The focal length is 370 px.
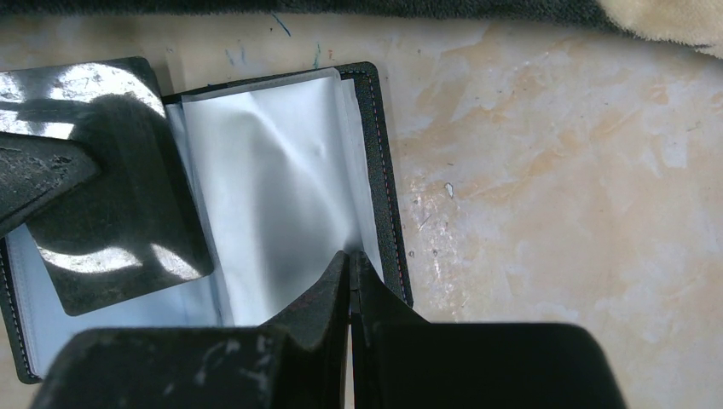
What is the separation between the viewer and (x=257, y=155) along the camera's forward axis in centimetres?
14.0

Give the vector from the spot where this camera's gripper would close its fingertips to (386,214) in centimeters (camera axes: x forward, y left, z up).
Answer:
(0.4, -1.4, 1.7)

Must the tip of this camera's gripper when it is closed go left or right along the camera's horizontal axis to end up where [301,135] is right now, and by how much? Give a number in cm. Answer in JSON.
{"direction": "left", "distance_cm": 1.9}

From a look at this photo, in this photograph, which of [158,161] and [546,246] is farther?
[546,246]

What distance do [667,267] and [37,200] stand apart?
0.252 meters

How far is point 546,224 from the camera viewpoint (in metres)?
0.162

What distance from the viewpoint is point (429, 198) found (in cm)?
15.7

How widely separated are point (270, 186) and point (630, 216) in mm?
158

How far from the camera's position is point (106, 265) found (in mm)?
135

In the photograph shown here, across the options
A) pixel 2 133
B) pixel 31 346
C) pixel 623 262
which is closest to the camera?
pixel 2 133

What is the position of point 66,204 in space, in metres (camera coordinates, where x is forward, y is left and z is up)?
(0.129, 0.105, 0.001)

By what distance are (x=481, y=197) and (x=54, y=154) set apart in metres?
0.159

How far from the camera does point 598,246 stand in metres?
0.164

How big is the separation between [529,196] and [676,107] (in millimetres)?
79

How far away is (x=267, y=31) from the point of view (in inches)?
5.87

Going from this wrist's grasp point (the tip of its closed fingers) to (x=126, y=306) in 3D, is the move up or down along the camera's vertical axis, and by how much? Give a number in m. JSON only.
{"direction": "down", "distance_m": 0.019}

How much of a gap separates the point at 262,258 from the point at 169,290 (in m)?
0.040

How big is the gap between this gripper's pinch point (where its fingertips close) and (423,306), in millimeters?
39

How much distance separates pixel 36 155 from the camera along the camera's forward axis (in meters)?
0.118

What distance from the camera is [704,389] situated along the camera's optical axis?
0.171 metres

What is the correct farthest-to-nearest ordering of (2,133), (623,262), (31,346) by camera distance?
(623,262) > (31,346) > (2,133)

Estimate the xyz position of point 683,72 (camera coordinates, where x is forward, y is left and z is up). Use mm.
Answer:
(163, -143, 60)

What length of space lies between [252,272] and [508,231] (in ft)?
0.358

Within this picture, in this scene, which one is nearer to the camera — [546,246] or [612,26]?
[612,26]

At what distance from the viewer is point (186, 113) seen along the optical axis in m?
0.136

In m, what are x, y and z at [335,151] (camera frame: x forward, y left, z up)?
(0.140, 0.010, 0.021)

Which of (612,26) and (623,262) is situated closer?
(612,26)
